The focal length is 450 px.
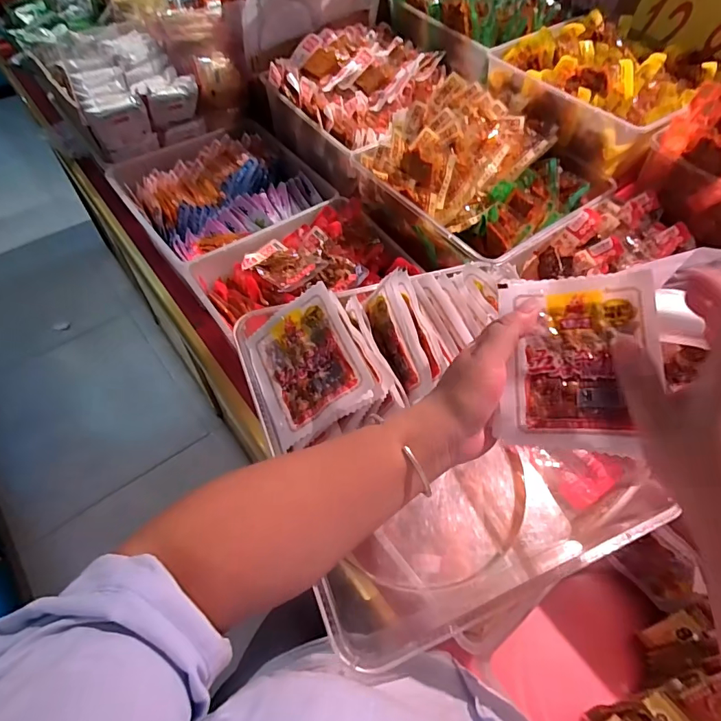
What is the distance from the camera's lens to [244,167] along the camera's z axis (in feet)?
2.636

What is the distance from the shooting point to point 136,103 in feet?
2.371

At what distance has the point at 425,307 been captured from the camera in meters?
0.437

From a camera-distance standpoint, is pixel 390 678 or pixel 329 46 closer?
pixel 390 678

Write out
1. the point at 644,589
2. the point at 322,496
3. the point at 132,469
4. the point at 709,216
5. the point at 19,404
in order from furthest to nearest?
the point at 132,469 → the point at 19,404 → the point at 709,216 → the point at 644,589 → the point at 322,496

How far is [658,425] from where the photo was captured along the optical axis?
0.247 m

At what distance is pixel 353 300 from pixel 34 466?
156.8 cm

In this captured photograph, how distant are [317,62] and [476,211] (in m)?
0.398

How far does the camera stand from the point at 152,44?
0.792 m

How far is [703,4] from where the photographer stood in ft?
2.433

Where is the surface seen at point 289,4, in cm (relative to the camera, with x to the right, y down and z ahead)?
(-12.1, -60.6, 77.1)

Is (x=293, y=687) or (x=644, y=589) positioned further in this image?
(x=644, y=589)

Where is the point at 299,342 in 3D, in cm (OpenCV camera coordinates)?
(-5.3, -1.5, 38.8)

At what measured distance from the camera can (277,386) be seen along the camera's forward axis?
1.277 feet

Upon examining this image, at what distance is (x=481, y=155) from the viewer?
0.652 metres

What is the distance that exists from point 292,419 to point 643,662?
1.681 ft

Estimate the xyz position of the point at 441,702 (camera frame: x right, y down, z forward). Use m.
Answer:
(0.051, 0.215, 0.284)

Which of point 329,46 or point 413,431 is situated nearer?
point 413,431

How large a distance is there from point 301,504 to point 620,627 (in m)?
0.512

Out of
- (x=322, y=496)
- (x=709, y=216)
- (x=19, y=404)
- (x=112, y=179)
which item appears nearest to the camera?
(x=322, y=496)

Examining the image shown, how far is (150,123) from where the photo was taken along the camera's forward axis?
0.763 meters

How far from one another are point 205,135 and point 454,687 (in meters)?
0.901

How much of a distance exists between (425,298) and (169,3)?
37.61 inches
